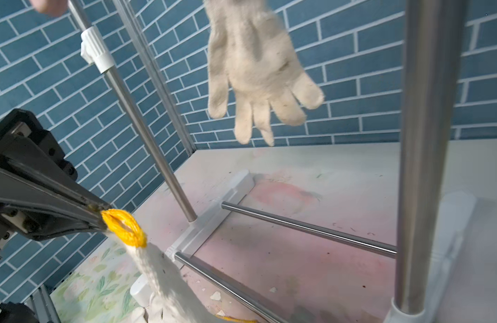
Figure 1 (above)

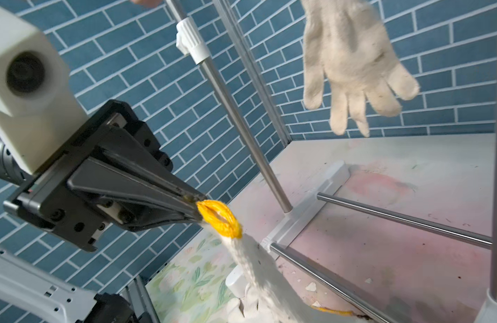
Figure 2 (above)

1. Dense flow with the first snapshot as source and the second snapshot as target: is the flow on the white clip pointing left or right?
right
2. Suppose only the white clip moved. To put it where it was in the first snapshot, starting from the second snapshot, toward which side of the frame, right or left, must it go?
left
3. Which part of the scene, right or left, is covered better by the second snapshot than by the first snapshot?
left
